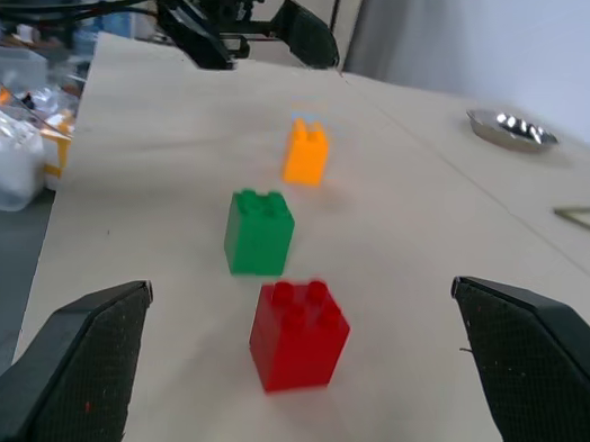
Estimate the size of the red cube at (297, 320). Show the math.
True size ≈ 4.8 cm
Edge pixels: (292, 282), (306, 388)
Size in the image = √((306 - 292)² + (388 - 282)²) = 107 px
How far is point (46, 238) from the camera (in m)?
0.248
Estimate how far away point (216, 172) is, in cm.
35.8
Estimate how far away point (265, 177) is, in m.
0.374
